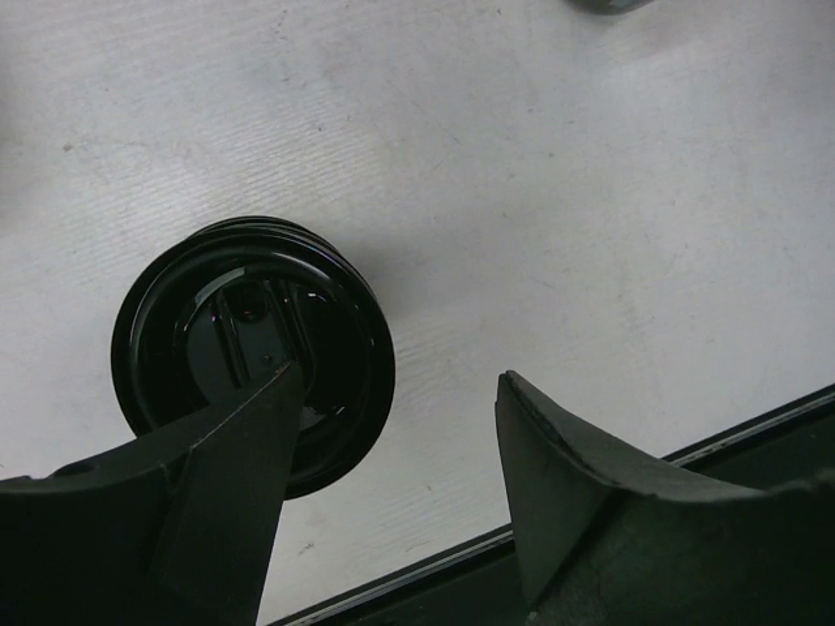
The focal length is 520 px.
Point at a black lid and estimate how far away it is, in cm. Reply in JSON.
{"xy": [253, 294], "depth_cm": 17.7}
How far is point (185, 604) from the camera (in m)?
0.078
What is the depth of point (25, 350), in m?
0.241
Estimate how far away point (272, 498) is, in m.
0.120
